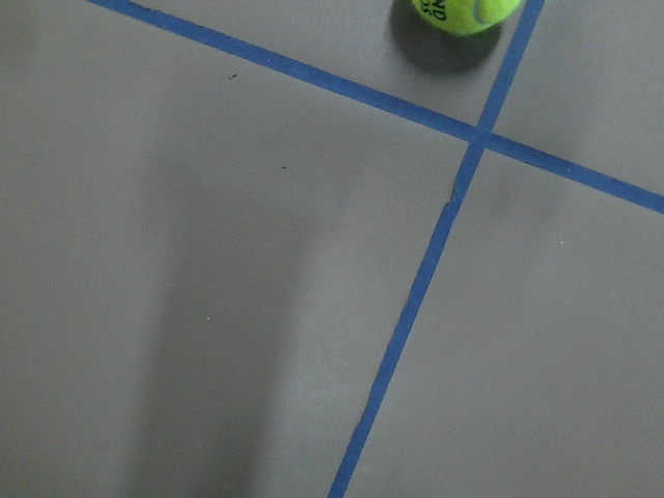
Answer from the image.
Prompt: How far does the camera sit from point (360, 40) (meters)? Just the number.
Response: 0.30

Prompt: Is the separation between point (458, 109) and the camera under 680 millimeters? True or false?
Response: true

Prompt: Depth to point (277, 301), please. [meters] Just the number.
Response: 0.32

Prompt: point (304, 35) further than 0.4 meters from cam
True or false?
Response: false

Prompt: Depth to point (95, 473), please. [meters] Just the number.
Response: 0.34

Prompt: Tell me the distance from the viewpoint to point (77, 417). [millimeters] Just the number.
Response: 332

